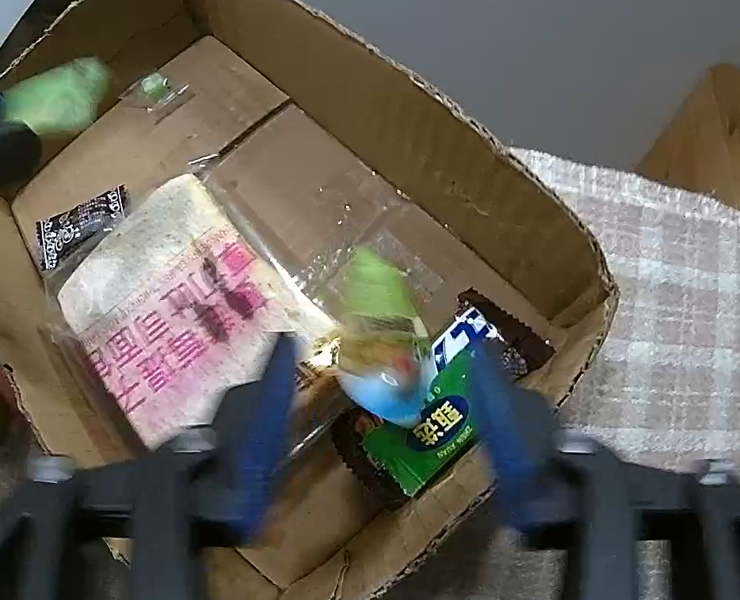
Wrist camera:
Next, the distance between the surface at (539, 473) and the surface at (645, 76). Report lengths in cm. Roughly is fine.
~74 centimeters

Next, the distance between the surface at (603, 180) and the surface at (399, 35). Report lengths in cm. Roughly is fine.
~55 centimeters

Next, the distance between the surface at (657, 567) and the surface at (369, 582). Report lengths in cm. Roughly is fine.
~14 centimeters

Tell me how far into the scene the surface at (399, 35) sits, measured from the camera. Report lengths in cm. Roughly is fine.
~64 centimeters

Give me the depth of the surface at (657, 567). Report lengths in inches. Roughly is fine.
~6 inches

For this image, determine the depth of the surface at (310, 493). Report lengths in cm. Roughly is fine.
~17 centimeters

